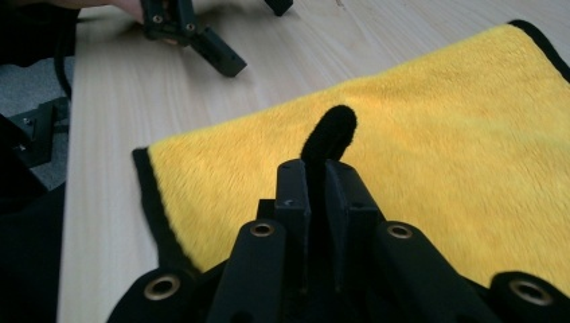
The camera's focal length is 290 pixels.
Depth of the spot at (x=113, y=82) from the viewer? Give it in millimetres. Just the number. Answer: 251
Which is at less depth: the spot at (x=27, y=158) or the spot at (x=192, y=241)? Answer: spot at (x=192, y=241)
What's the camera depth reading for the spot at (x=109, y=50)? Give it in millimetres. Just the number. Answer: 277
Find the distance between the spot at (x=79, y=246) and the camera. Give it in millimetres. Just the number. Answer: 171
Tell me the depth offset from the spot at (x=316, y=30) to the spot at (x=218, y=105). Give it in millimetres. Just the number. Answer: -43
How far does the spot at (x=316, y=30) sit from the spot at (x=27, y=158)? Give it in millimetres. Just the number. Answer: 1220
